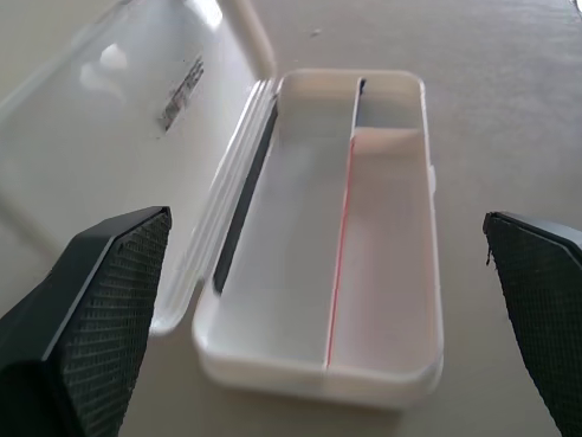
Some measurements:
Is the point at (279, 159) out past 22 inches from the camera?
no

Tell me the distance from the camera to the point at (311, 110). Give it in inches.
10.8

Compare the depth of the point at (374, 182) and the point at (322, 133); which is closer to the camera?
point at (374, 182)

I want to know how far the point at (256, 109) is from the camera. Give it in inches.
10.7

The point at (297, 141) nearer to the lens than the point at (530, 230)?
no

